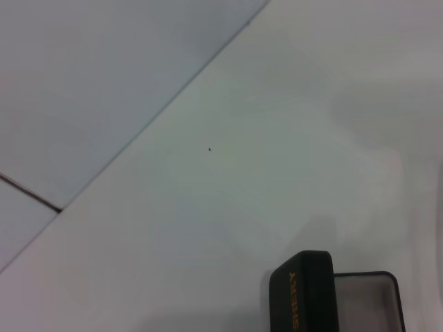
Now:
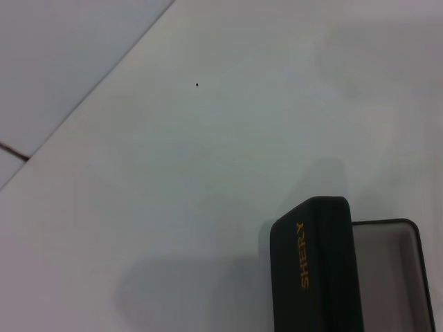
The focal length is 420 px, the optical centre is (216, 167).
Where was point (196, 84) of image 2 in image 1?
[208, 149]
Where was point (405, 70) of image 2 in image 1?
[387, 142]
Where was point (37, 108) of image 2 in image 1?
[72, 167]
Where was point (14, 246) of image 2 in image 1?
[44, 288]
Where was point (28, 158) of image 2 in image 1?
[60, 210]
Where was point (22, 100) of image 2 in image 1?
[60, 161]
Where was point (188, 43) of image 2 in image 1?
[202, 114]
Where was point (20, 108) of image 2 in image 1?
[58, 167]
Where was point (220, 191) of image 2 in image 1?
[226, 243]
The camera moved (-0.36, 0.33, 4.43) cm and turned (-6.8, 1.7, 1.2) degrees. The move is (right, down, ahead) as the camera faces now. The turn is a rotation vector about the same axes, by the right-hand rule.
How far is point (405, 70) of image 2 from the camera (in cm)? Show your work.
Same point in image 1: (387, 142)
Lens distortion: small
Corrected for the turn = (387, 142) rotated by (6.8, -1.7, -1.2) degrees = (374, 88)
Shift in x = 374 - 405 = -31 px
Pixels from centre = 374 - 216 = 158 px
Depth = (focal length × move right - pixels from centre × move ahead) / shift = (420 × (-0.36) - 158 × 4.43) / (-31) = (-151.2 - 699.94) / (-31) = -851.14 / (-31) = 27.5 cm
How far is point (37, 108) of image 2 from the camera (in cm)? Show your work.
Same point in image 1: (72, 167)
Lens distortion: small
Corrected for the turn = (72, 167) rotated by (6.8, -1.7, -1.2) degrees = (56, 120)
Shift in x = 56 - 37 = 19 px
Pixels from centre = 56 - 216 = -160 px
Depth = (focal length × move right - pixels from centre × move ahead) / shift = (420 × (-0.36) - (-160) × 4.43) / 19 = (-151.2 - (-708.8)) / 19 = 557.6 / 19 = 29.3 cm
